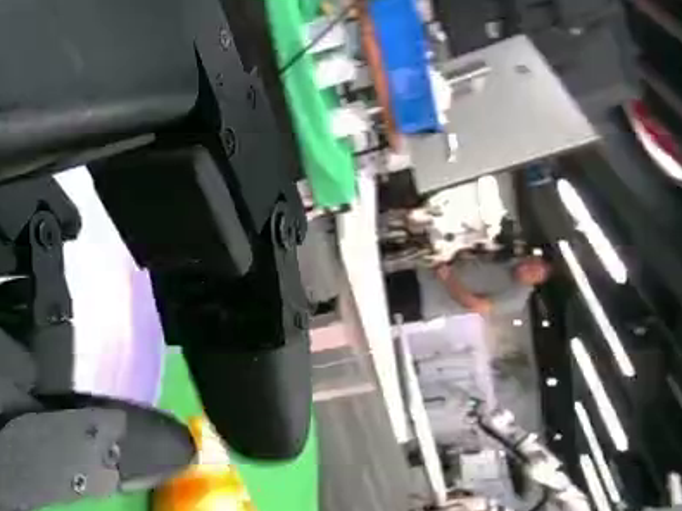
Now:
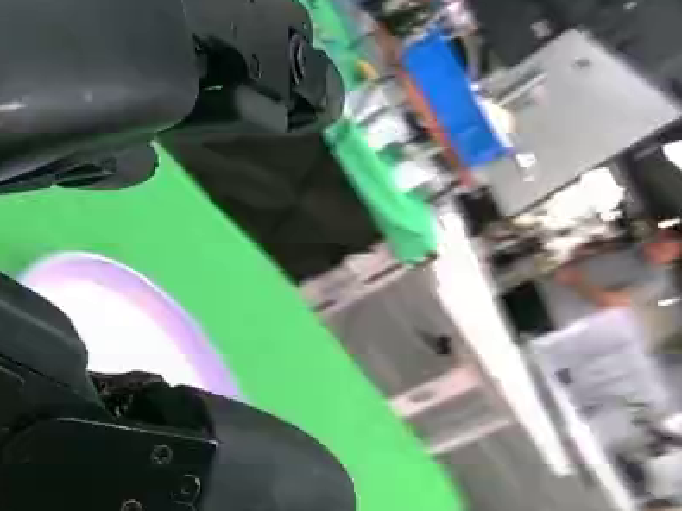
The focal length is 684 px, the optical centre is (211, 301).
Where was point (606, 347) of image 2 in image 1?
[457, 348]
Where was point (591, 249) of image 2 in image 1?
[472, 254]
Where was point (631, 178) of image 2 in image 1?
[517, 203]
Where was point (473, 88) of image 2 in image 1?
[426, 55]
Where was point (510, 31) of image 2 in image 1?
[465, 24]
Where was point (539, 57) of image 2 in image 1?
[486, 53]
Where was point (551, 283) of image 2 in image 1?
[428, 277]
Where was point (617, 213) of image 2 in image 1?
[499, 229]
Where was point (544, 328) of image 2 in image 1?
[412, 316]
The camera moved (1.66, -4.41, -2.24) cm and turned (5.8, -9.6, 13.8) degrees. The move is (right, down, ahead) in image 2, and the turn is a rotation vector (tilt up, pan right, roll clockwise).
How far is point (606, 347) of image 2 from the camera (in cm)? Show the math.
Same point in image 1: (457, 348)
Lens distortion: small
With the camera's turn undone = (457, 348) rotated by (-5.8, 9.6, -13.8) degrees = (611, 344)
Disparity in x = 611 − 606 = 5 px, too small to triangulate
Depth ≈ 425.3 cm
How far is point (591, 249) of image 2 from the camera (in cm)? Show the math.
Same point in image 1: (472, 254)
Lens distortion: small
With the camera's turn undone = (472, 254) rotated by (-5.8, 9.6, -13.8) degrees = (598, 242)
Disparity in x = 598 − 591 = 7 px, too small to triangulate
Depth ≈ 441.4 cm
